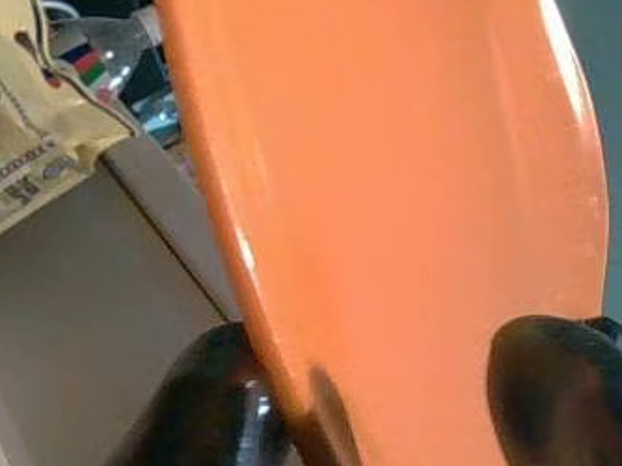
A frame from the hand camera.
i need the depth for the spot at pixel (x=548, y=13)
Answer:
From the viewpoint of this photo, the spot at pixel (x=548, y=13) is 24.1 centimetres away.
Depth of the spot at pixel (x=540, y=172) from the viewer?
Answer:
The camera sees the spot at pixel (x=540, y=172) at a depth of 22.3 centimetres.
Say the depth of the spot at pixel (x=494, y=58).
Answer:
The estimated depth of the spot at pixel (x=494, y=58) from the camera is 22.0 centimetres.
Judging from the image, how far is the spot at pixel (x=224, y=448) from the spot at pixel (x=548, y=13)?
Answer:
As the crow flies, the spot at pixel (x=224, y=448) to the spot at pixel (x=548, y=13) is 21.2 centimetres.
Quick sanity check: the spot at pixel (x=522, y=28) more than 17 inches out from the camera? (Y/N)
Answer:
N
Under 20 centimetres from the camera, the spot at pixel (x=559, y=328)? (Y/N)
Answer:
Y
